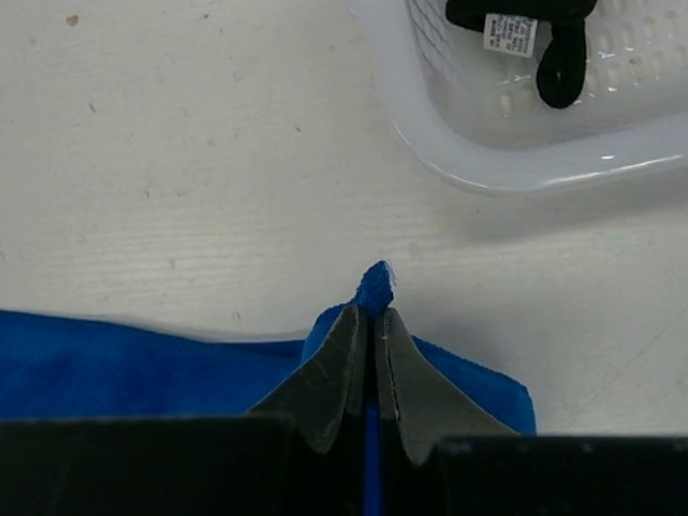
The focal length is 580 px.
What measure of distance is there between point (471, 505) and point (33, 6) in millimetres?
350

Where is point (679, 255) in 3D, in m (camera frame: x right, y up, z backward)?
(0.145, 0.001, -0.241)

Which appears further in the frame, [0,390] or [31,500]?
[0,390]

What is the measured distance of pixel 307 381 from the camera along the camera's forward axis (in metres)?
0.09

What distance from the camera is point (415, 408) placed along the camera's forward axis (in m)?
0.08

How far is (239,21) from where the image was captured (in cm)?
28.1

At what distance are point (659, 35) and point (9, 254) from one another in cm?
32.7

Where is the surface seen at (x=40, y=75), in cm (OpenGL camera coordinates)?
(-15.5, 9.3, -30.1)

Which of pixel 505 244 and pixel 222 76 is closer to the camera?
pixel 505 244

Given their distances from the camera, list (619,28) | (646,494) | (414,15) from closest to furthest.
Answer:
1. (646,494)
2. (414,15)
3. (619,28)

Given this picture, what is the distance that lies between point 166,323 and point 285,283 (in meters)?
0.06

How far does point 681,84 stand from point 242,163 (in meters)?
0.20

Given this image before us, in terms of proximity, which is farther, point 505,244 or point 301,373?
point 505,244

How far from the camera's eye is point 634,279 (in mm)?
244

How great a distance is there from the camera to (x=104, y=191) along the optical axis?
29.2cm

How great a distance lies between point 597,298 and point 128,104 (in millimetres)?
242

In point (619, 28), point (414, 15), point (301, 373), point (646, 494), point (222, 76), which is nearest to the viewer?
point (646, 494)

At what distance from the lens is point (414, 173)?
26.3cm

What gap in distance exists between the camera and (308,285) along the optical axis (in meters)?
0.27

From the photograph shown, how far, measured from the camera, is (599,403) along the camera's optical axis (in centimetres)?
24.5

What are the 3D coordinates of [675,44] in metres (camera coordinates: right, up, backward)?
(0.144, 0.093, -0.240)

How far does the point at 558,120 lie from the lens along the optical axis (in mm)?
249

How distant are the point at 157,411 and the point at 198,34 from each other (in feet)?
0.60
